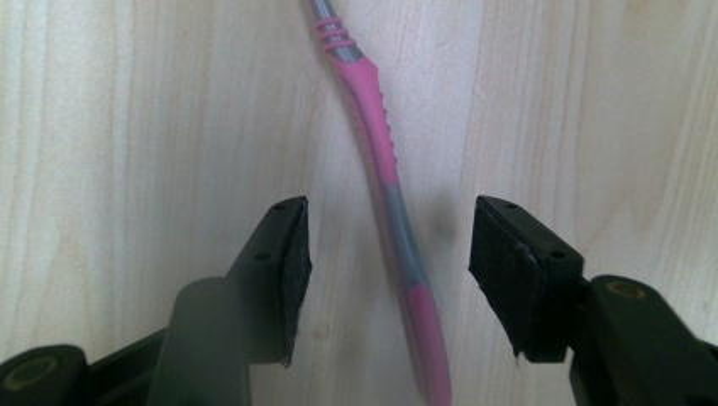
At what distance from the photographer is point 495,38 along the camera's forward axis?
0.391ft

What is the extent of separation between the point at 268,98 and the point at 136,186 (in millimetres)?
49

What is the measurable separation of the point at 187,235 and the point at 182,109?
0.130ft

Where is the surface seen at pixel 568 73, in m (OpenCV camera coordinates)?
(0.070, -0.043, 0.122)

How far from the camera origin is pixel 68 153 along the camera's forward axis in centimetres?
11.1

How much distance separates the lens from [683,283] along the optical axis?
133mm

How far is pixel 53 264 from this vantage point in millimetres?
113

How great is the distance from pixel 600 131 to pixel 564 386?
0.092m

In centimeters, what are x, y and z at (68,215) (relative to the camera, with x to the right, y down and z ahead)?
(-8.9, 0.4, 11.2)

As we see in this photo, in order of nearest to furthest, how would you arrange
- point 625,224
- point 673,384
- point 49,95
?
1. point 673,384
2. point 49,95
3. point 625,224

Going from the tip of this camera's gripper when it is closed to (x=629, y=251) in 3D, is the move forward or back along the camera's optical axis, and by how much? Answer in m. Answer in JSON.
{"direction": "forward", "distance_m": 0.018}

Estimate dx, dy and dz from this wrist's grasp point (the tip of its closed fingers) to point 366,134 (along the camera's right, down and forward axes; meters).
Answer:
(-0.006, -0.028, 0.002)

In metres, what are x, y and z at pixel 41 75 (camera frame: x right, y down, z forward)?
(-0.093, -0.038, 0.108)

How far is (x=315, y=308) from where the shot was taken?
12.2cm

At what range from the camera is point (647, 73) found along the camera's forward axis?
124mm

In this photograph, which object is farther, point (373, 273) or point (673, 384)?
point (373, 273)

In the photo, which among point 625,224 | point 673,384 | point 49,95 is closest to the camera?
point 673,384

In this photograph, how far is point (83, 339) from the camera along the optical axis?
0.382 feet

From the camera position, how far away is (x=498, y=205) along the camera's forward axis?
8.8cm

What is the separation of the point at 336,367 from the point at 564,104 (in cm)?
11.8

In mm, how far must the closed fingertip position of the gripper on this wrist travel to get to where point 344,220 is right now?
16

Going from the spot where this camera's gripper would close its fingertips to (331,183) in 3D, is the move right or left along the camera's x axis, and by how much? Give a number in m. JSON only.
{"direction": "left", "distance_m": 0.018}

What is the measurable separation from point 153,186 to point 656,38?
0.566ft

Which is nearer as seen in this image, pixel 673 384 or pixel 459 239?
pixel 673 384

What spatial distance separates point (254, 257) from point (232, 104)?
0.211 ft

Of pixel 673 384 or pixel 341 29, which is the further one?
pixel 341 29

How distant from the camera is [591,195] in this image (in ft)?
0.416
